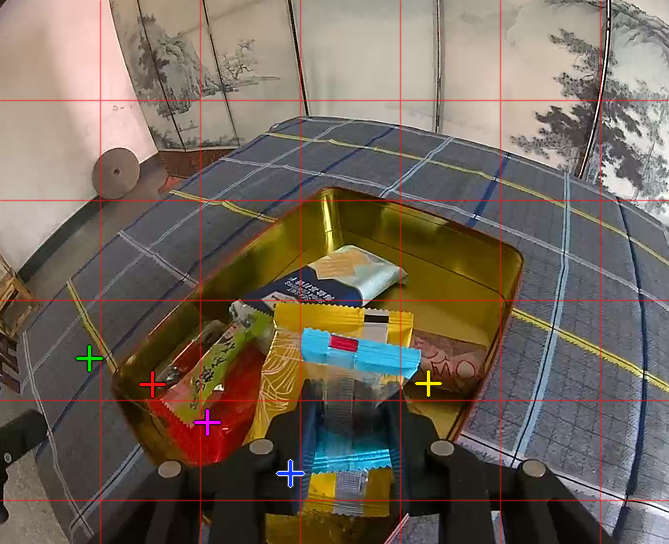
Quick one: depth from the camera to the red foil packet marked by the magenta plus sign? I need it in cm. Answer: Around 12.5 cm.
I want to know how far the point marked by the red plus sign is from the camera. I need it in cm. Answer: Roughly 17.2 cm.
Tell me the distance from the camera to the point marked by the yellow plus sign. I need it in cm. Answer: I'd say 16.2 cm.
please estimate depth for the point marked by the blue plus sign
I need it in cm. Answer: Roughly 6.5 cm.
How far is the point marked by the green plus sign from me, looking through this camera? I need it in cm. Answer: 21.9 cm from the camera.
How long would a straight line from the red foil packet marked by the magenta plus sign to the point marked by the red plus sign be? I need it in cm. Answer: Close to 7.9 cm.
